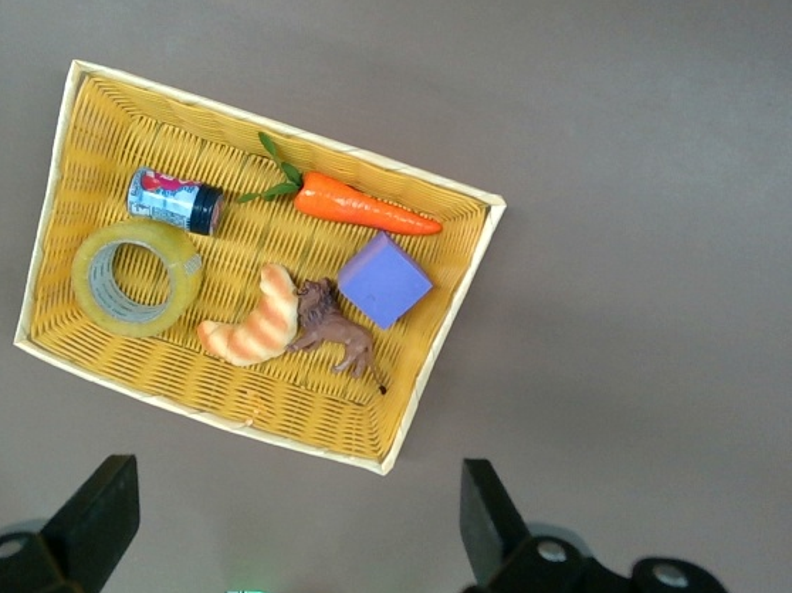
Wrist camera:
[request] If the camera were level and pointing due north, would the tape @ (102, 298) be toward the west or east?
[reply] West
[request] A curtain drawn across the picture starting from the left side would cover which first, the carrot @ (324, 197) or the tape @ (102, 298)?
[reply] The tape
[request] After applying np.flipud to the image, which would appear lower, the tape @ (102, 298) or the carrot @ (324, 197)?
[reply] The carrot
